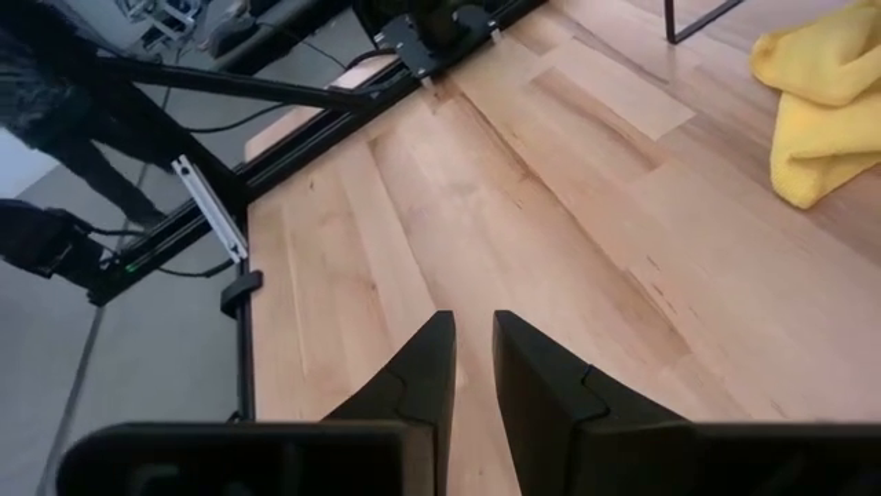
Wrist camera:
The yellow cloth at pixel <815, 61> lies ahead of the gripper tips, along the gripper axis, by 238 millimeters.
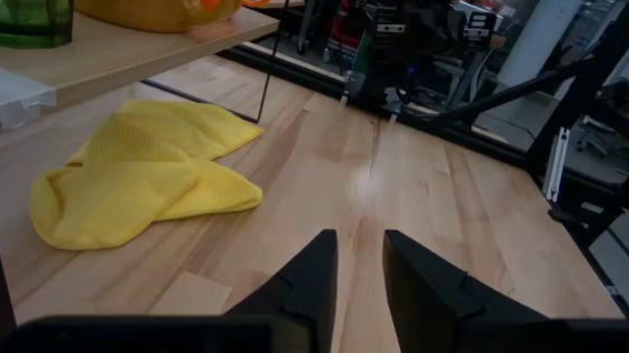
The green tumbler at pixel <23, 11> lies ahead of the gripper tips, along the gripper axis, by 106 millimeters.
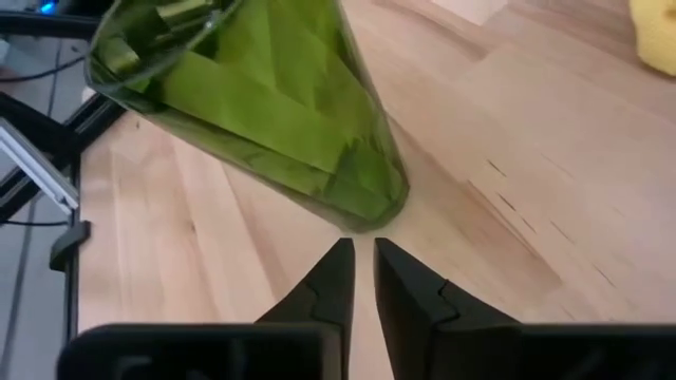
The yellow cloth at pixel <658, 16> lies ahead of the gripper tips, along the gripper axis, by 93 millimeters.
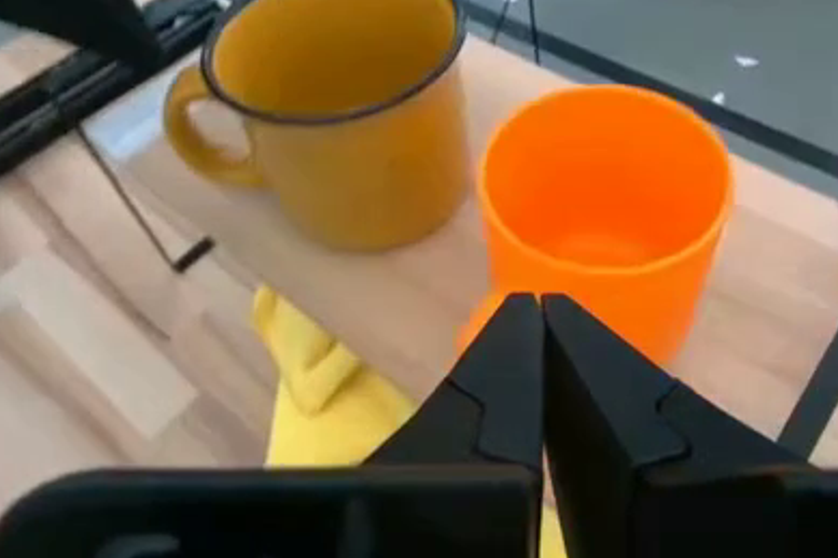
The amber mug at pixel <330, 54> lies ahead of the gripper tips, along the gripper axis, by 244 millimeters.
